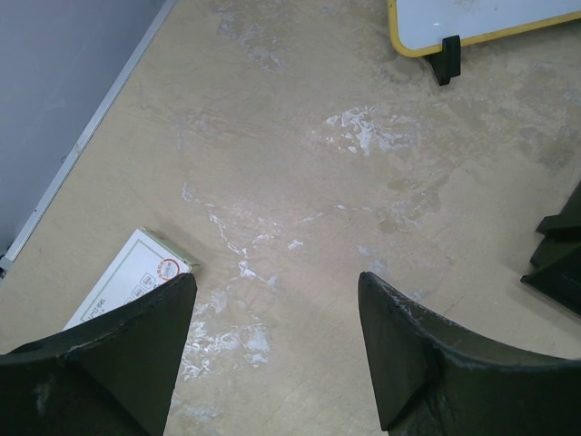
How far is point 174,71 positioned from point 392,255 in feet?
0.866

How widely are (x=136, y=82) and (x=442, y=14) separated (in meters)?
0.276

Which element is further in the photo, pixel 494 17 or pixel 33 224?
pixel 33 224

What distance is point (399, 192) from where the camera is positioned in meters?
0.309

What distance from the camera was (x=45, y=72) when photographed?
0.969 feet

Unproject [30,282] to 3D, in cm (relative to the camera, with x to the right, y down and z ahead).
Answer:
(-24.3, 5.6, 32.1)

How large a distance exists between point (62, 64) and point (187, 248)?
194 millimetres

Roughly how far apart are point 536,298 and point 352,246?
0.160 m

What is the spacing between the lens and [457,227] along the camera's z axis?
11.96 inches

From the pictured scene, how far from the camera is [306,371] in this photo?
0.981 ft

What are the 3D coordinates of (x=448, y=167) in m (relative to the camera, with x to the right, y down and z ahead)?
(0.135, -0.047, 0.309)

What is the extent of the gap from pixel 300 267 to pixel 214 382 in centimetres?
12.4

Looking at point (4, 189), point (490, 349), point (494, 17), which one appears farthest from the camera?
point (4, 189)

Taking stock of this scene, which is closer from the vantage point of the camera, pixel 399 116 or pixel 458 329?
pixel 458 329

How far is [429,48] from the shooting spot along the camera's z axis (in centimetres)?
28.8

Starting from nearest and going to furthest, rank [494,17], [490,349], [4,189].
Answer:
[490,349] → [494,17] → [4,189]

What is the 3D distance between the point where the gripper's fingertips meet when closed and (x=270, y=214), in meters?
0.169

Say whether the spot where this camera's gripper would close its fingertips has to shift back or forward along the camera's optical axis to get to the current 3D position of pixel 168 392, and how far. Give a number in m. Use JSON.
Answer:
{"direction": "back", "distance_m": 0.034}

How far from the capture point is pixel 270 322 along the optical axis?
0.304 metres

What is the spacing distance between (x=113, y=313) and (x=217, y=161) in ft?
0.786

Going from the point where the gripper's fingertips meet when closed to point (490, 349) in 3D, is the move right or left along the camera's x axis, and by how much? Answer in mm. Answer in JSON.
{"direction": "right", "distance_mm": 47}

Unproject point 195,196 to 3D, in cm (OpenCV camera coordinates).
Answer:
(-9.0, -2.2, 31.9)

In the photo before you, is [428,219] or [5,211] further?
[5,211]

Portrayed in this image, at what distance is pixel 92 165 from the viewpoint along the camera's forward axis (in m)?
0.328

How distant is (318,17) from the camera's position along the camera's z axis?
0.330 m

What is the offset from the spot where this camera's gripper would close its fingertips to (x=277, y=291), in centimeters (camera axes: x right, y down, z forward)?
(-0.7, 3.6, 15.9)

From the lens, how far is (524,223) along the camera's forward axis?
0.301 meters
